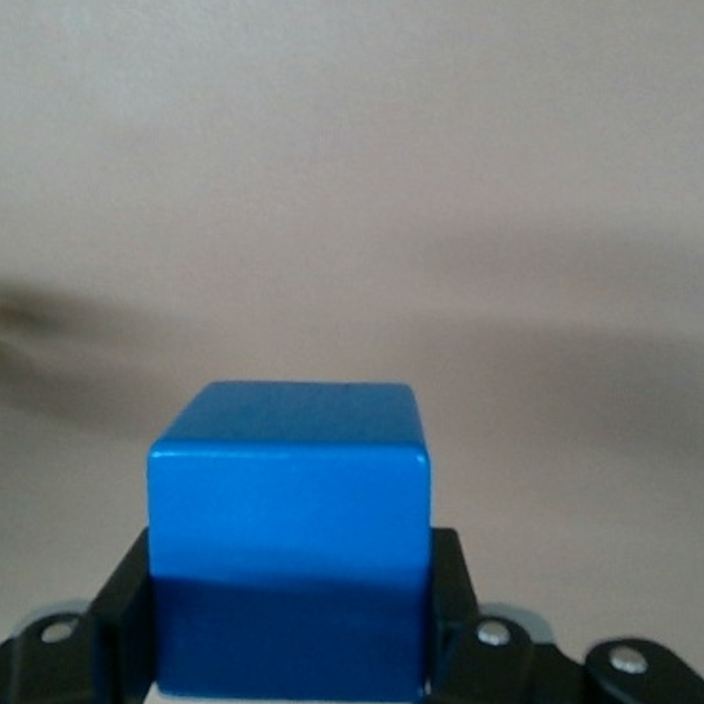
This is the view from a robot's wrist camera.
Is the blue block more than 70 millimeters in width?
No
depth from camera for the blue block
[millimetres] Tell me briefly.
Estimated at 128 millimeters.
